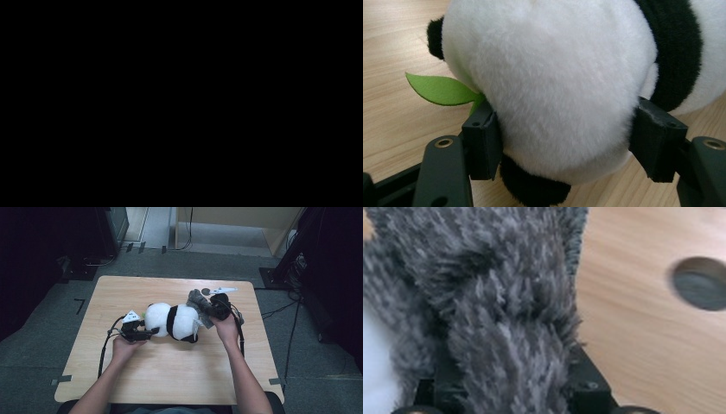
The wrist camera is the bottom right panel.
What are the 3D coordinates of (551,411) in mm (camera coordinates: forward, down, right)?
(75, 20, 1)

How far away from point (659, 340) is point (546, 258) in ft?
0.620

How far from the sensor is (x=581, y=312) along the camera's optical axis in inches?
10.81

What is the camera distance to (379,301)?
0.387ft

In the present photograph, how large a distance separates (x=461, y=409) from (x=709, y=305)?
24.8 cm

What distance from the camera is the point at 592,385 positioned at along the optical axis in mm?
84

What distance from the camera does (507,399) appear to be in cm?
7.5

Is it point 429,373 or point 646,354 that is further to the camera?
point 646,354

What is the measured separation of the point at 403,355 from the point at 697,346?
0.676ft

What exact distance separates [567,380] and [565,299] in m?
0.021

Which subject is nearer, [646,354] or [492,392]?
[492,392]

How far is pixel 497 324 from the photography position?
0.084 metres

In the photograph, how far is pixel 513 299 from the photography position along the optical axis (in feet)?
0.285

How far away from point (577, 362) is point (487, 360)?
0.076ft

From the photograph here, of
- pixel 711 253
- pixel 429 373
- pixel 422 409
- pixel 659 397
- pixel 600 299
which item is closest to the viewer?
pixel 422 409

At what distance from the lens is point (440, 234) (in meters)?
0.094

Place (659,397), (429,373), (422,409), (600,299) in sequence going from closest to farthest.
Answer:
(422,409)
(429,373)
(659,397)
(600,299)

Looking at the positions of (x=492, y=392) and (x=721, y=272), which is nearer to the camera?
(x=492, y=392)

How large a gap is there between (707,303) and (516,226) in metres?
0.227

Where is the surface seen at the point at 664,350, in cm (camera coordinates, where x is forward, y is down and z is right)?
(26.0, 2.6, 7.6)

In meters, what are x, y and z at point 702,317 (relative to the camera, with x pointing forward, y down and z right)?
(0.277, 0.005, 0.104)

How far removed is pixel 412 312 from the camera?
0.378ft

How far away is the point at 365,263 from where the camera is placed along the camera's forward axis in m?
0.121
